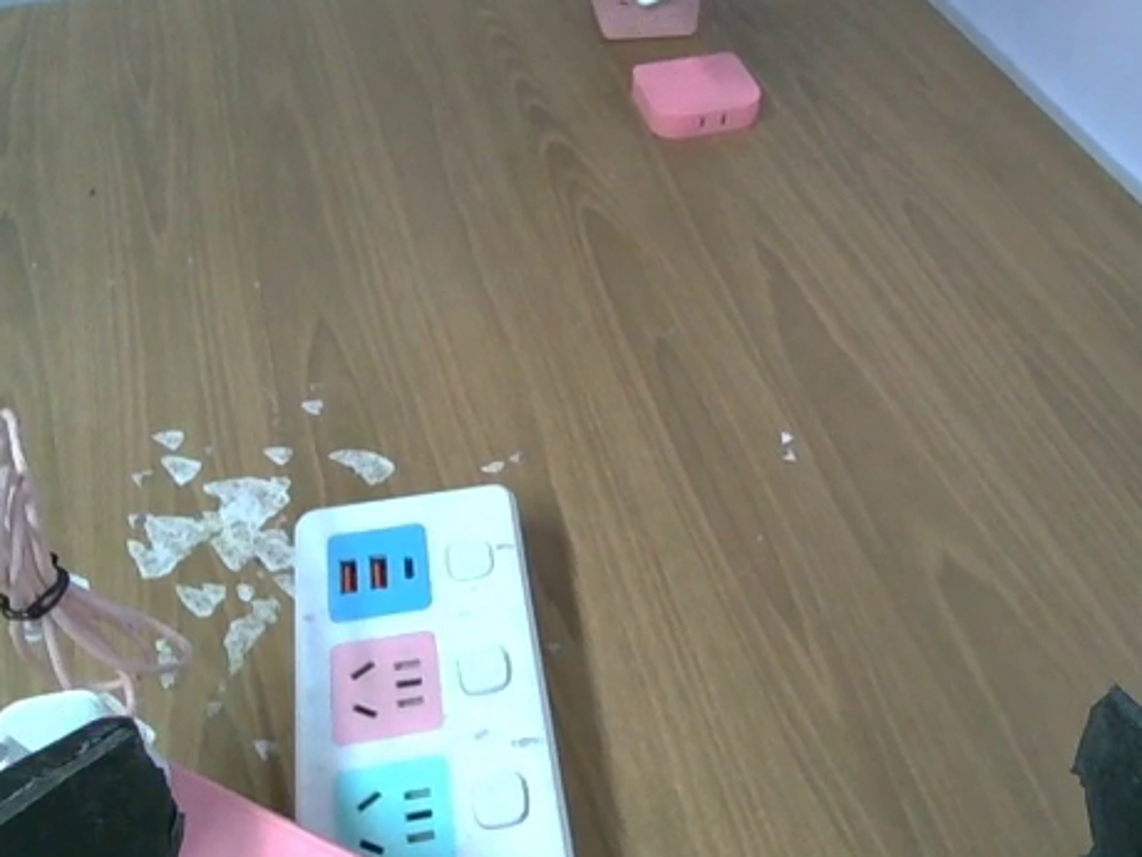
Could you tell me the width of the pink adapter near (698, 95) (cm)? 6.8
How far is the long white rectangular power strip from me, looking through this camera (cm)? 29.4
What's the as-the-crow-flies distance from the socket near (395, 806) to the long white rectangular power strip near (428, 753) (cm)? 1.7
